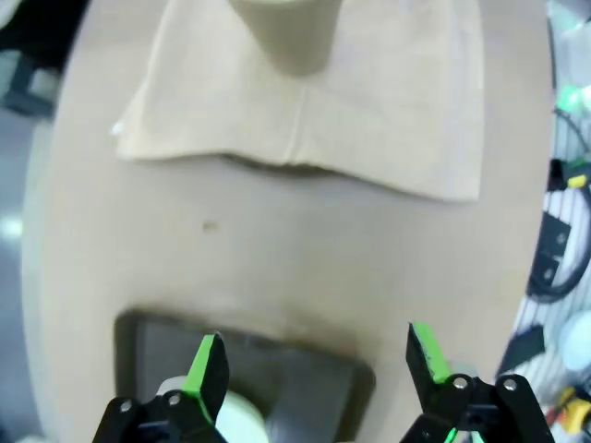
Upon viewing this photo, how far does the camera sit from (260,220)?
0.327 m

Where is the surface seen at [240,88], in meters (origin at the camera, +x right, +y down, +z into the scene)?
(-0.053, -0.135, 0.306)

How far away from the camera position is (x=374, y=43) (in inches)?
11.69

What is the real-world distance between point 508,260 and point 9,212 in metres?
1.955

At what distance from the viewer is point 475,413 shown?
0.082 meters

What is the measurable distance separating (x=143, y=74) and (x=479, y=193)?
382mm

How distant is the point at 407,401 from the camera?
0.339 metres

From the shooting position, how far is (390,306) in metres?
0.328

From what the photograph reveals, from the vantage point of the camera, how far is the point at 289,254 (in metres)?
0.328

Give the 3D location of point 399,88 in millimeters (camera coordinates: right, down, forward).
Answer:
(100, -134, 296)

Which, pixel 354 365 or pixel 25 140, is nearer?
pixel 354 365

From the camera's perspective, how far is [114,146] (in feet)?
1.077

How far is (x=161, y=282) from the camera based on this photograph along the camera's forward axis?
340 mm

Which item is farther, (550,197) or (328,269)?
(550,197)

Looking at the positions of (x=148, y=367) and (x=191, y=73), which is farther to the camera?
(x=148, y=367)

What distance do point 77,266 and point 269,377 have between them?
0.262 m

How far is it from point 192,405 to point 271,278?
24.3cm

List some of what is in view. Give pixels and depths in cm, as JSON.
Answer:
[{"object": "mat", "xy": [369, 111], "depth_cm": 30.1}]
